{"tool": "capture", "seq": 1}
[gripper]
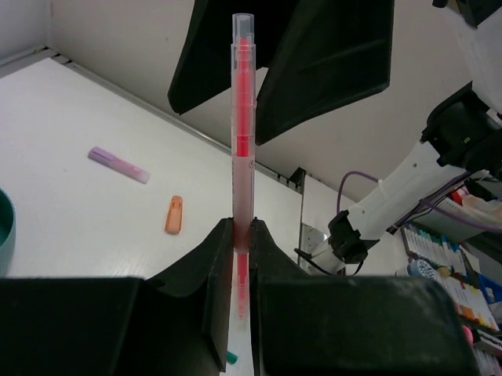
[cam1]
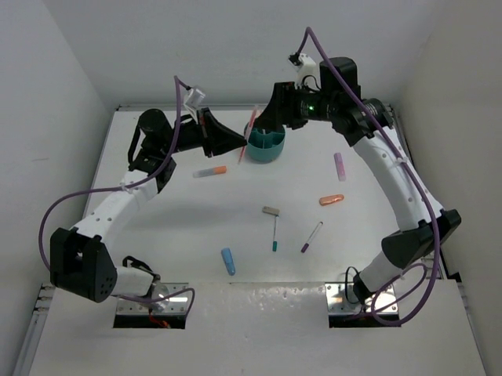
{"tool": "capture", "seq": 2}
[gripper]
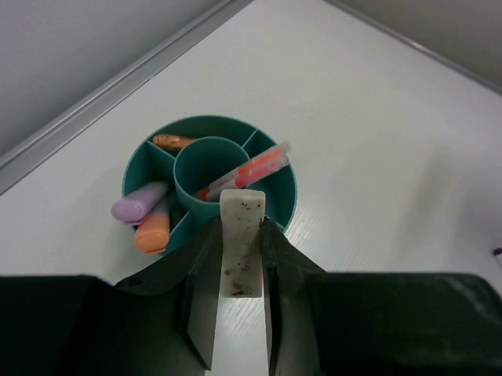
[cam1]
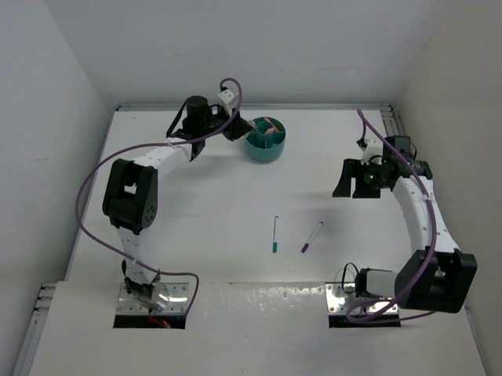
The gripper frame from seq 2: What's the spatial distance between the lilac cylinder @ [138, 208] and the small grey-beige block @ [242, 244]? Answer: 10.3 centimeters
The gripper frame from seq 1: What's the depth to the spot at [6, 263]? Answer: 37.1 centimeters
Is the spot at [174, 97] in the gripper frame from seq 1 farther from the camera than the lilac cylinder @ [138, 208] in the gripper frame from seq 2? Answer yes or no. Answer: no
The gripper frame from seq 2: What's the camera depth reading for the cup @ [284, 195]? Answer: 29.1 centimeters
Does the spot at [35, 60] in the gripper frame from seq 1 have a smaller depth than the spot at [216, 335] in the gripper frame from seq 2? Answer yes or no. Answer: no
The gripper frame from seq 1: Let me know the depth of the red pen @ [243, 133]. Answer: 12.3 centimeters
